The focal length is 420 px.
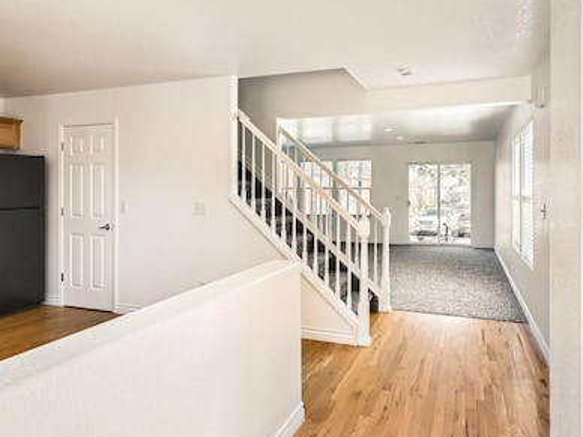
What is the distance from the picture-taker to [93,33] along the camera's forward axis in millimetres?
2872

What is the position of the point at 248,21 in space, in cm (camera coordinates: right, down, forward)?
(-27, -126, 263)

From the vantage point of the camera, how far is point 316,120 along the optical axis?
210 inches

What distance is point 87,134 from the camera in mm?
4681

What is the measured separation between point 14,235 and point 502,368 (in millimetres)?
4740

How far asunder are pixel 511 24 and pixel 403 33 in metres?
0.68

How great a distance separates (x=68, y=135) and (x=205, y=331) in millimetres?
4118

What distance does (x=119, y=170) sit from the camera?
4536 millimetres

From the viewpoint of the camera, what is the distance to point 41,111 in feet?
16.0

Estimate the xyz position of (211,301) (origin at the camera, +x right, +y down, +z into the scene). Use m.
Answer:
(-0.30, 0.31, 1.63)

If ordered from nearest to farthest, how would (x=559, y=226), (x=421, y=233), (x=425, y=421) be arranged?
1. (x=559, y=226)
2. (x=425, y=421)
3. (x=421, y=233)

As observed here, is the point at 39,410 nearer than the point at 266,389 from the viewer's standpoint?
Yes

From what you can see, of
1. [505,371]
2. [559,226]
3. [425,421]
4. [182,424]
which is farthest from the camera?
[505,371]

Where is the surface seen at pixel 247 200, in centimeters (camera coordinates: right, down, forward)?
(-46, -20, 442)

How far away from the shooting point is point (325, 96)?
474 centimetres

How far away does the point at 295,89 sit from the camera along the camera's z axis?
4.86 metres

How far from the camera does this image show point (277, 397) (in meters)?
2.20

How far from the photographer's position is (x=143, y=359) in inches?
50.6

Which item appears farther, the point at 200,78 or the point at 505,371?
the point at 200,78

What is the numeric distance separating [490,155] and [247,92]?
6.10m

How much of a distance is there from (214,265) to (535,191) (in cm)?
300

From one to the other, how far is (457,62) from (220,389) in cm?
314

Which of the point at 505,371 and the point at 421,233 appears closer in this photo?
the point at 505,371
